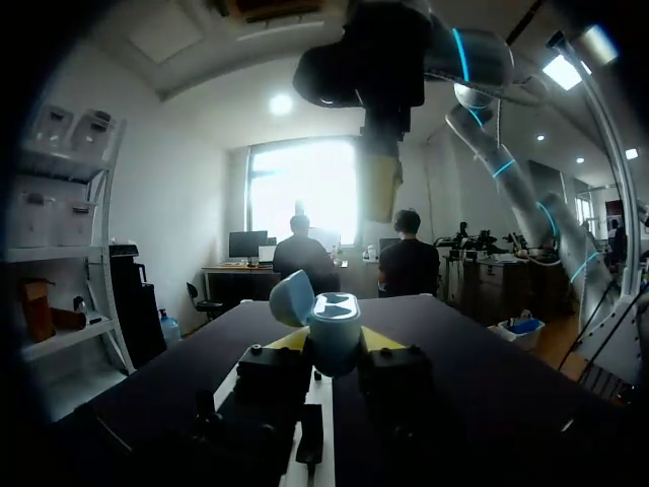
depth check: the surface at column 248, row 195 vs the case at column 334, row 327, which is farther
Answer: Farther: the surface at column 248, row 195
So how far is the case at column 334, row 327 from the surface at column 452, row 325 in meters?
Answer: approx 0.44 meters
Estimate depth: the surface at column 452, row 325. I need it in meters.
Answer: Close to 0.42 meters.
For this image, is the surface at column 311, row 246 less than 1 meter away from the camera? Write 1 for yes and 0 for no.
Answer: 0
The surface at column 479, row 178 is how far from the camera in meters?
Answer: The camera is 2.33 meters from the surface at column 479, row 178.
